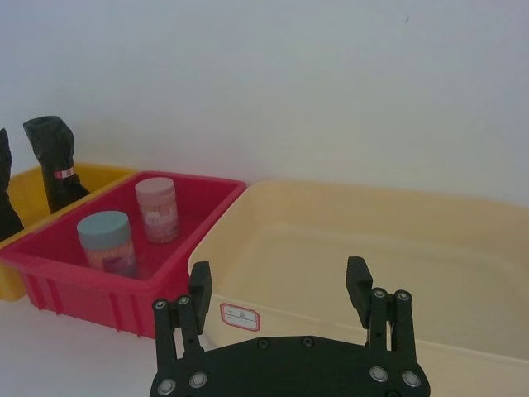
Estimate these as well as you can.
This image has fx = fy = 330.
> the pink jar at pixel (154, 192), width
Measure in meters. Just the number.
0.043
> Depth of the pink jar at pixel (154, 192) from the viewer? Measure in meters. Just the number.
0.407
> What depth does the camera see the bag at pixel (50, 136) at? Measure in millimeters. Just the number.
412
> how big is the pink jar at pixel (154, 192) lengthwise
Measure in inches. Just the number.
3.4
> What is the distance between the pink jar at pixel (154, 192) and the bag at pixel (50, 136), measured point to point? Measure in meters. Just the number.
0.154
